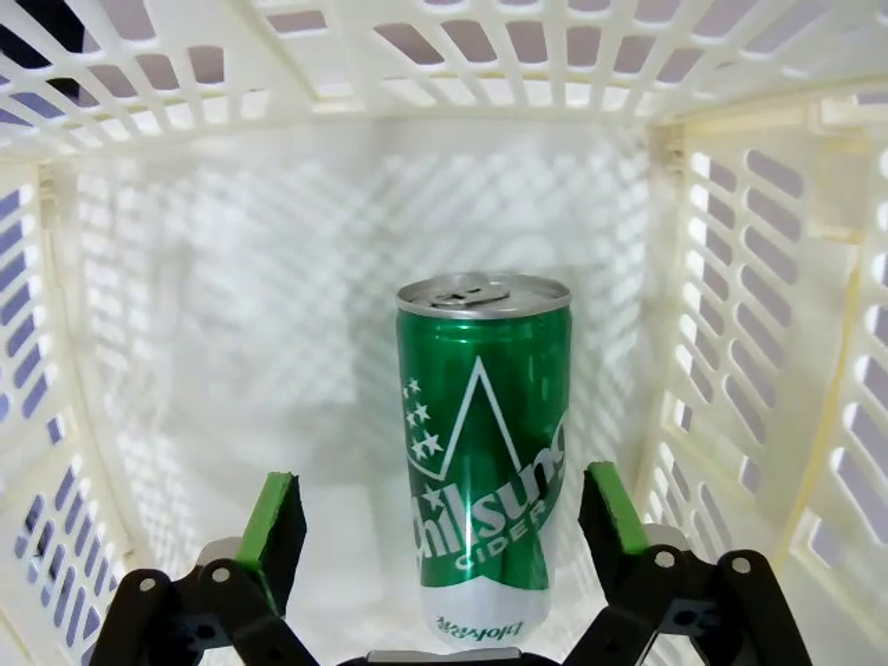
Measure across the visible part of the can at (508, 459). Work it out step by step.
True span ≈ 4.6 cm
Edge pixels: (408, 459), (564, 459)
Span in pixels = 564 - 408 = 156 px
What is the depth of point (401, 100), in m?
0.14
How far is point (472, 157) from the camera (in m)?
0.16
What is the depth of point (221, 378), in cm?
17.7
